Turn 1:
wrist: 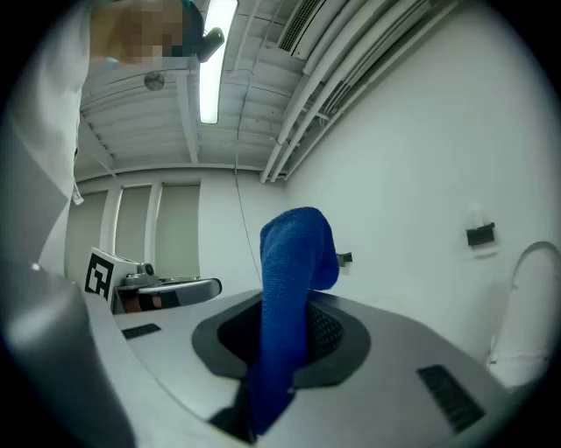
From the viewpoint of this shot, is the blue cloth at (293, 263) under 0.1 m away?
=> Yes.
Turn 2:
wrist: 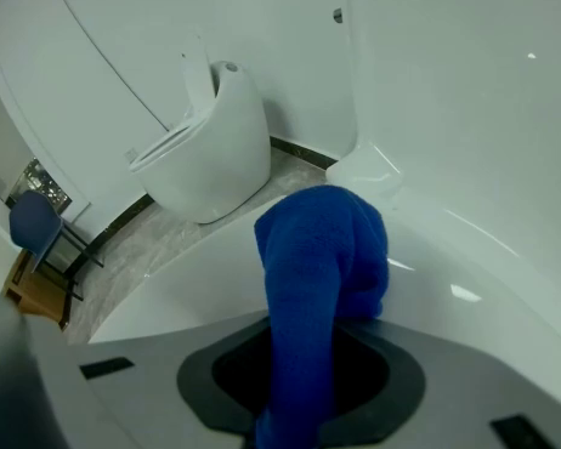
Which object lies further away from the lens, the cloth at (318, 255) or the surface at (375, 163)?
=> The surface at (375, 163).
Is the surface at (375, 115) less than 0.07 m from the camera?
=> No.
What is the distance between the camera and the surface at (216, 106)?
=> 0.62 m.
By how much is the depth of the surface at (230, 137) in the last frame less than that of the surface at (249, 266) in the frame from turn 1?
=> 1.30 m.
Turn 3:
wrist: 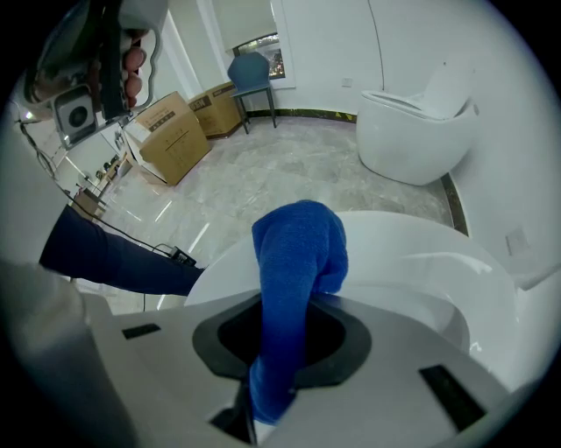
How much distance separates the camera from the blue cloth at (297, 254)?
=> 0.08 m.
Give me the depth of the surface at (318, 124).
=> 1.16 m.
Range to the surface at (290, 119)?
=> 1.30 m.
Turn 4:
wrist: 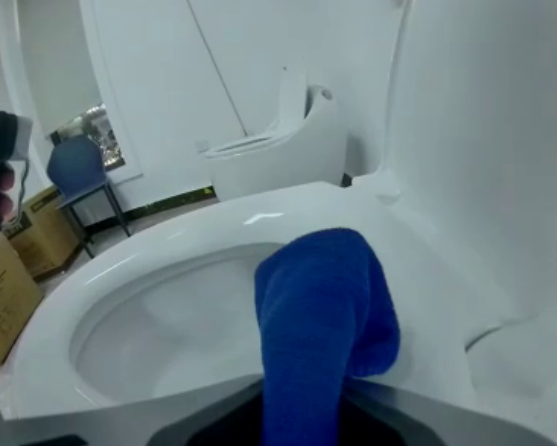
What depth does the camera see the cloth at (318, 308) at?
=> 0.08 m.
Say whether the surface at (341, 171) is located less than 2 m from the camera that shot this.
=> Yes.
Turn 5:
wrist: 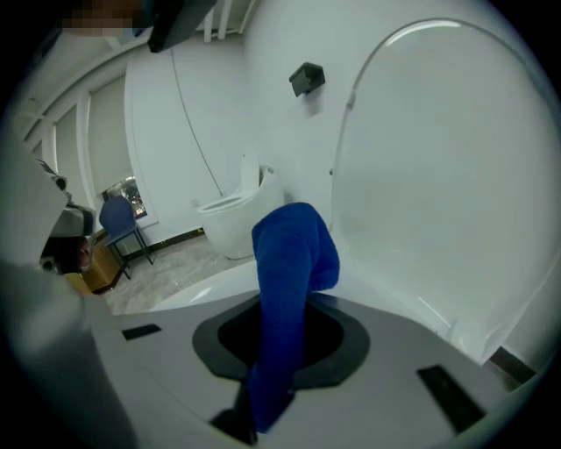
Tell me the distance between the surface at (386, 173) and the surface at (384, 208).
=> 0.05 m.
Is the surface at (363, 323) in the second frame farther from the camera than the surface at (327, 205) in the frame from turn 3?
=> No.
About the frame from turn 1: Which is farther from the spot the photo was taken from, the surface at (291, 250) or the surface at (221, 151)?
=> The surface at (221, 151).
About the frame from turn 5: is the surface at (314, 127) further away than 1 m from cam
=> No.
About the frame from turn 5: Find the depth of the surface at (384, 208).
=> 0.18 m.
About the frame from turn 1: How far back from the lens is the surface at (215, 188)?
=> 2.07 m.
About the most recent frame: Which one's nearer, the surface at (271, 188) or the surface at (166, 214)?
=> The surface at (271, 188).
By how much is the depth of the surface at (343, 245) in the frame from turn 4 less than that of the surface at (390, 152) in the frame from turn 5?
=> 0.05 m.
